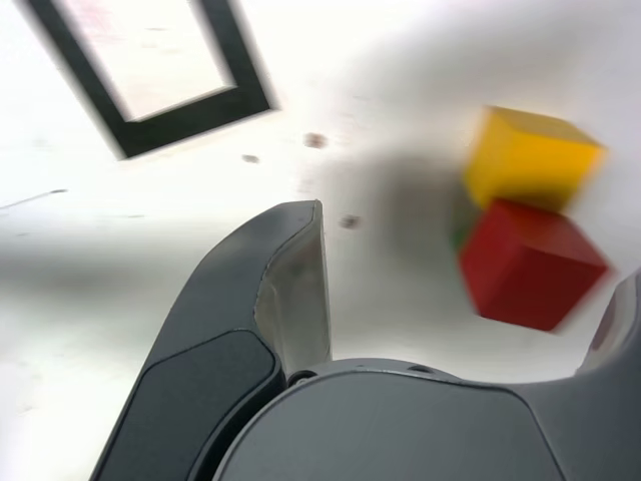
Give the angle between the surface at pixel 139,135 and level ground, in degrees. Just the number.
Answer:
0
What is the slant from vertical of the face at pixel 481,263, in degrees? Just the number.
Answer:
1
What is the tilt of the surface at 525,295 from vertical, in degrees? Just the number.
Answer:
87
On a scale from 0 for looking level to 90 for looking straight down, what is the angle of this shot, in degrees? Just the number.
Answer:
55
